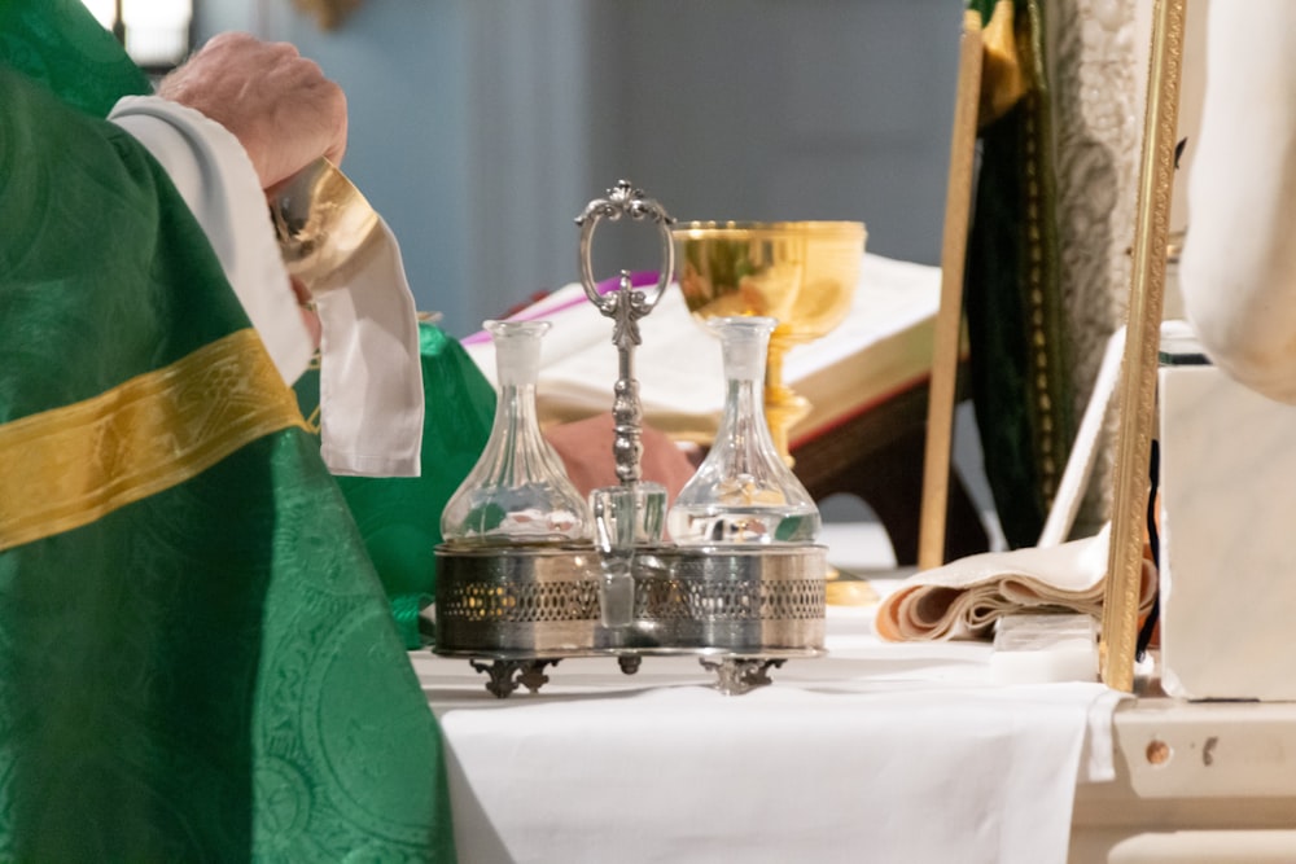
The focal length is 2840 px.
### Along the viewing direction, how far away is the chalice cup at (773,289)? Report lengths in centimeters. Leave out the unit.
177.7

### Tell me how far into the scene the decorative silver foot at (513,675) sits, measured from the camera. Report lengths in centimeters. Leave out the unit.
131.3

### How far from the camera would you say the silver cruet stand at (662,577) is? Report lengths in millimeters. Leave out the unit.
1259

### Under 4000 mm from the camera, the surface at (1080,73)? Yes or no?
yes

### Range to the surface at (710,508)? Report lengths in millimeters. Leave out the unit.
1265

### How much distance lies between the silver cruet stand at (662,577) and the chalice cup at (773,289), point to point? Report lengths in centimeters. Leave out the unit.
54.5

